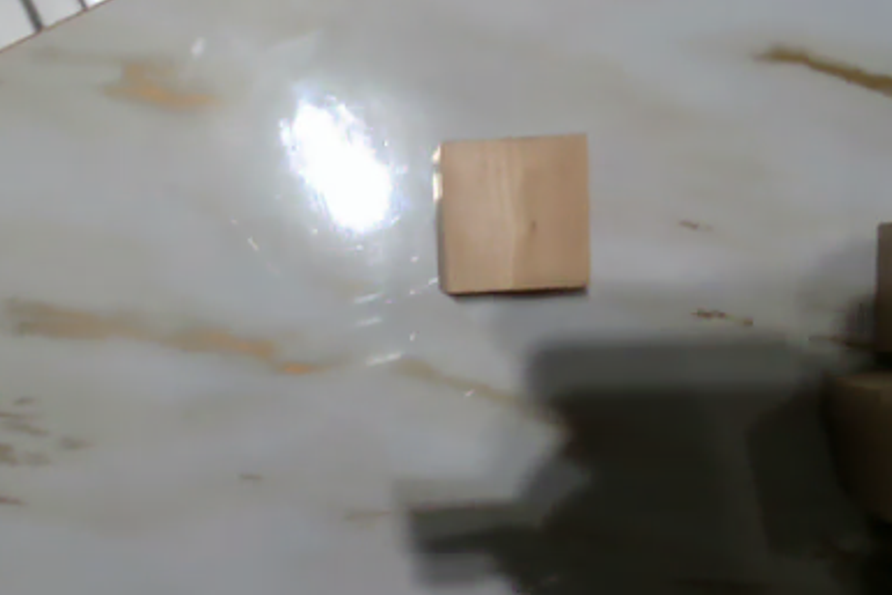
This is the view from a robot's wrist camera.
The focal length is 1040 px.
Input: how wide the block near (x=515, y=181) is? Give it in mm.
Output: 49 millimeters
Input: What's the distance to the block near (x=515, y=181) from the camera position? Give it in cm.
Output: 34.5 centimeters
